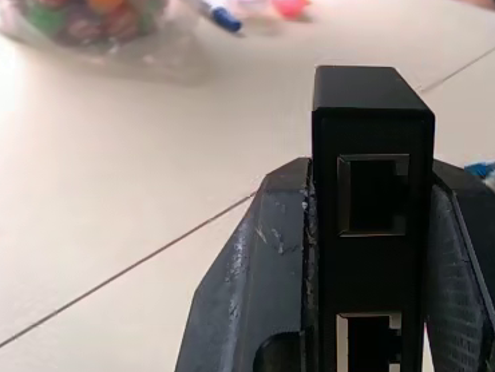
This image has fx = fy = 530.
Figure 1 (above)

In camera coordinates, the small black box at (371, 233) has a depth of 8.3cm.
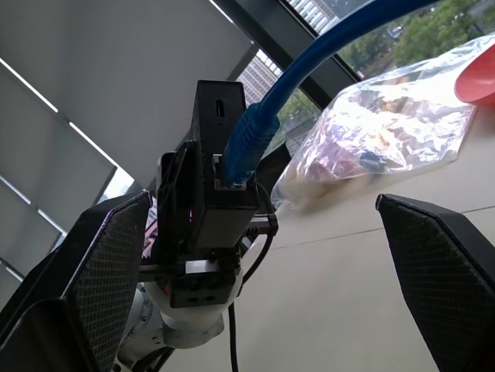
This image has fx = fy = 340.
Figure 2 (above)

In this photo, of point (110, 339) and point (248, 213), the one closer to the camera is point (110, 339).
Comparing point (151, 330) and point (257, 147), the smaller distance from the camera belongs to point (257, 147).
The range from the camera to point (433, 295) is 7.7cm.
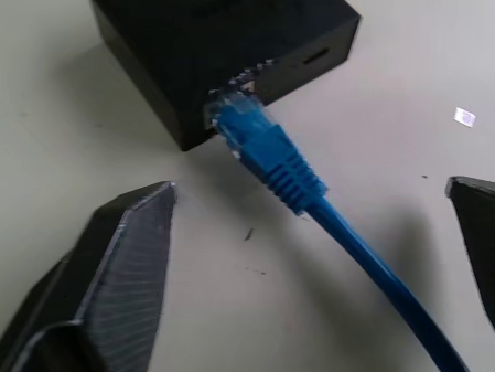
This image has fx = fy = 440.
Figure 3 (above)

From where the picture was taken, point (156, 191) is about 8.6cm away.
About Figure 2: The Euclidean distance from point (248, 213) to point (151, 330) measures 16.5cm.
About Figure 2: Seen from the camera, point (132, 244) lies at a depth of 8.4cm.
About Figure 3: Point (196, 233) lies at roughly 10.6cm from the camera.
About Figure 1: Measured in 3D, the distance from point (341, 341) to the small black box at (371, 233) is 2.0cm.
